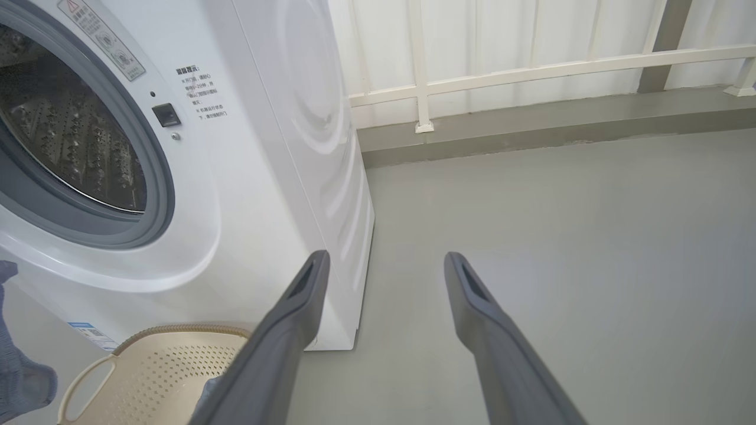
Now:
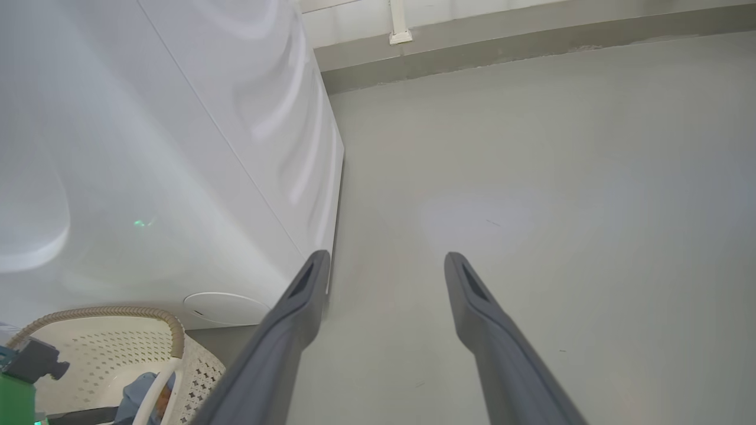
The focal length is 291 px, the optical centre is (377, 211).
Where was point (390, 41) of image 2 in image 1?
[415, 130]
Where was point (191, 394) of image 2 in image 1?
hidden
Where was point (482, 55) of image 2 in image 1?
[491, 144]
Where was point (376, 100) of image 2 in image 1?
[402, 176]
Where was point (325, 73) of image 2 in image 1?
[364, 153]
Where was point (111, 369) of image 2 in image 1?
[179, 379]
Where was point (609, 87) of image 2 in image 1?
[596, 176]
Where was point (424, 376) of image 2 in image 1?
[432, 401]
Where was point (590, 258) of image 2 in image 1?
[570, 317]
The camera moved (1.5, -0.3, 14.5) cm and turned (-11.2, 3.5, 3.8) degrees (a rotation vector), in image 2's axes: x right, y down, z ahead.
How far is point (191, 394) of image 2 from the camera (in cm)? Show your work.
In image 1: hidden, so can't triangulate
Depth ≈ 29.5 cm
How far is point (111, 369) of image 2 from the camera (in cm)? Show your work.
In image 1: (179, 379)
Lens distortion: too large to triangulate
Depth ≈ 42.4 cm
